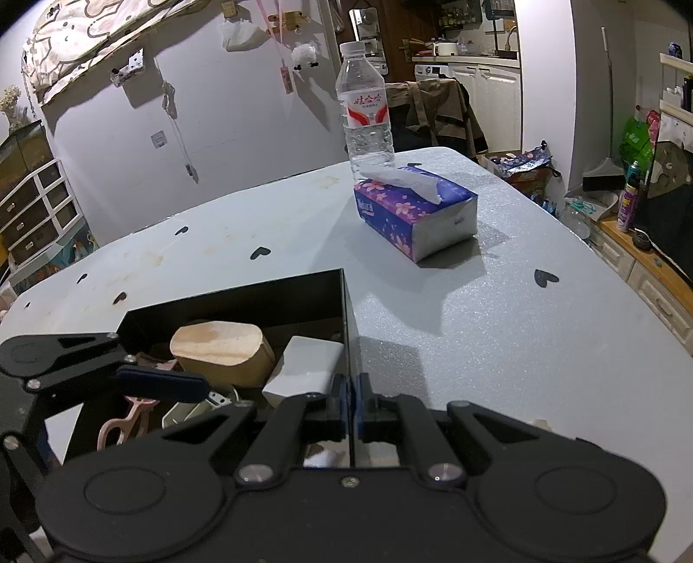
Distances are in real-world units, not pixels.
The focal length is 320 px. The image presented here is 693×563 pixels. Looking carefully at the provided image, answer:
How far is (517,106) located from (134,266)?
1.93 meters

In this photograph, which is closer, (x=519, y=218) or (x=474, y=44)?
(x=519, y=218)

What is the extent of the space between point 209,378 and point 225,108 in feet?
3.44

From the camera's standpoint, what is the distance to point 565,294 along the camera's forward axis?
0.25m

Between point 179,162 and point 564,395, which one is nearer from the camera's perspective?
point 564,395

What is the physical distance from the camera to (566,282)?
0.26 m

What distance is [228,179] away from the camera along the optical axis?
1072 millimetres

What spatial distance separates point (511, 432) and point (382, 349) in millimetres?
179

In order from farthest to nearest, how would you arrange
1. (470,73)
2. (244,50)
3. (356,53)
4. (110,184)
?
(470,73), (110,184), (244,50), (356,53)

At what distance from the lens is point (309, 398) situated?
0.317 feet

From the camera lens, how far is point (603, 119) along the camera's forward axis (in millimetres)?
1011

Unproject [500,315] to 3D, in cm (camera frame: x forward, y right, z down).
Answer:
(25.1, 12.3, 1.3)

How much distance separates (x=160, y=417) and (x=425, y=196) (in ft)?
1.02

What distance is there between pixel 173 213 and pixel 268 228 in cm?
91.0

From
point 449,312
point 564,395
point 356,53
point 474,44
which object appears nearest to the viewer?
point 564,395

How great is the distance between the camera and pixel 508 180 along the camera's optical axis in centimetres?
138.9

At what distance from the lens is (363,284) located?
310 mm

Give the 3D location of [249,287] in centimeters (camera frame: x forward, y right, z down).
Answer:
(22.7, -7.6, -1.0)

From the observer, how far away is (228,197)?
564 mm

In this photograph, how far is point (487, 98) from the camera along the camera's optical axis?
1661 mm

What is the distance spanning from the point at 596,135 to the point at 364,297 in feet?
5.27

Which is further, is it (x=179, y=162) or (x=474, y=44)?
(x=474, y=44)

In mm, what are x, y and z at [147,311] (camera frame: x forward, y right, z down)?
(234, -175, 9)
